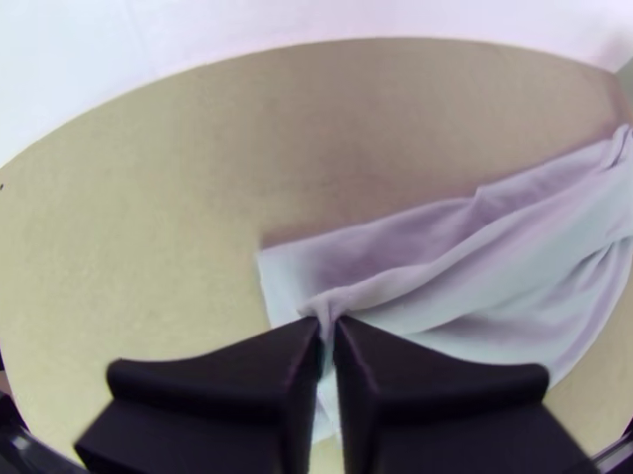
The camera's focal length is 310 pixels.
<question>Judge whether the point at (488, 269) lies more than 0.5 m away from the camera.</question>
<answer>no</answer>
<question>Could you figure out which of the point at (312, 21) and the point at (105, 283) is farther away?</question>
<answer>the point at (312, 21)</answer>
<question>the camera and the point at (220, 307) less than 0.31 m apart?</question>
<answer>yes</answer>
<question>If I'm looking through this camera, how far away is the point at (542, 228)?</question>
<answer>about 0.200 m</answer>
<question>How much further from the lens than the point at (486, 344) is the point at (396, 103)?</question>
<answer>about 0.047 m</answer>
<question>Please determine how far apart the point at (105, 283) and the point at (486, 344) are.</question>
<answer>about 0.276 m</answer>
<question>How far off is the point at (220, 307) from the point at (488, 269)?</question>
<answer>about 0.181 m</answer>
